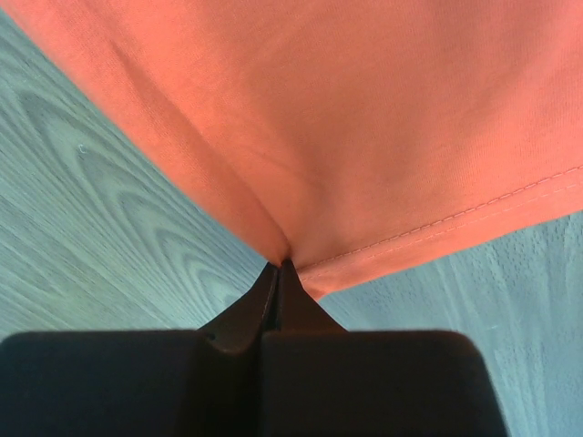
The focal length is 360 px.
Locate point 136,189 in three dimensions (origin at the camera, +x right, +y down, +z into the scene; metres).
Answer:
(-0.056, -0.011, 0.128)

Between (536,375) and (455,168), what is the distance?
0.16 metres

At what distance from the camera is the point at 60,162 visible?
0.396 ft

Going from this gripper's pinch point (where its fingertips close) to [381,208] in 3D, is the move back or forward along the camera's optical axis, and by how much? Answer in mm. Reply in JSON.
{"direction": "back", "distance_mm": 19}

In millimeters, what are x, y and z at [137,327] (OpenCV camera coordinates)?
(-82, 56, 188)

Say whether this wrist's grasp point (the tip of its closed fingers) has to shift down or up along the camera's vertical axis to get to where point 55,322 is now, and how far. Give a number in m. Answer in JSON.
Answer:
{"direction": "down", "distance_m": 0.035}

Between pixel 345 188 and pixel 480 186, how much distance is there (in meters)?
0.05

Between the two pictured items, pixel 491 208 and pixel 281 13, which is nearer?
pixel 281 13

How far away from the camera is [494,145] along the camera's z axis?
112mm

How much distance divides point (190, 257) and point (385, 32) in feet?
0.36

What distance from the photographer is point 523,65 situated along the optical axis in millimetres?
95

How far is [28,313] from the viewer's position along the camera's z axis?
18.5 centimetres

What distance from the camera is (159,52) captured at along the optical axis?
0.10m

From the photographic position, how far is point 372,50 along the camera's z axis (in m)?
0.10

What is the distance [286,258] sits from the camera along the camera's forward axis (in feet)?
0.48

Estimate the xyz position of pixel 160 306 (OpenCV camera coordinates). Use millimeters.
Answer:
(-65, 41, 175)

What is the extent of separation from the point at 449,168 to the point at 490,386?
99mm

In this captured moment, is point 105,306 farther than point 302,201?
Yes

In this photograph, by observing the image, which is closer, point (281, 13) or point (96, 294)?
point (281, 13)

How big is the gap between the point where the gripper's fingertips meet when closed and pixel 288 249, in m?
0.01

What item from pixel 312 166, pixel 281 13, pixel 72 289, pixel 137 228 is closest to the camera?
pixel 281 13

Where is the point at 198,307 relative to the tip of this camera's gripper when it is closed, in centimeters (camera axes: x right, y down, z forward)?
(-4.1, 2.2, 2.5)

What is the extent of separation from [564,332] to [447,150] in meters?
0.13

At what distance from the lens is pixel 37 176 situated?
125 millimetres

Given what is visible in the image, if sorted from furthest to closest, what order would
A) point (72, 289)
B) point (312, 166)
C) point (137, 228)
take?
point (72, 289)
point (137, 228)
point (312, 166)

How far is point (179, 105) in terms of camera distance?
4.24 inches
